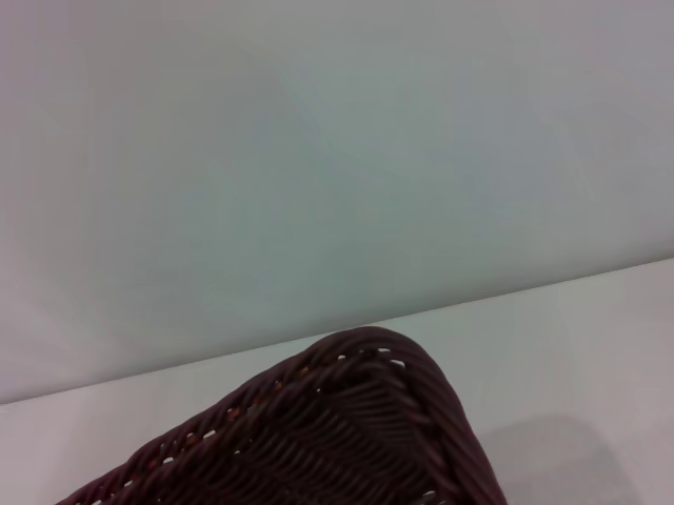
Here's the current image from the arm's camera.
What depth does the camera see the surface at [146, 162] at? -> That's 43.1 cm.
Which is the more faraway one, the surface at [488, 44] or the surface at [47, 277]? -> That would be the surface at [47, 277].
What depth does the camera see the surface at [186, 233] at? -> The surface at [186, 233] sits about 47.4 cm away.
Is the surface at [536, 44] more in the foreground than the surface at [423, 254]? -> Yep.
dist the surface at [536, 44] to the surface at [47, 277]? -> 39.5 cm or so.
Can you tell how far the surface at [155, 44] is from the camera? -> Approximately 37.6 cm.
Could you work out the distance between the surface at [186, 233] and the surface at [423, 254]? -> Roughly 17.7 cm in a straight line.
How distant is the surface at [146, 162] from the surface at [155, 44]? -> 8.5 cm or so.
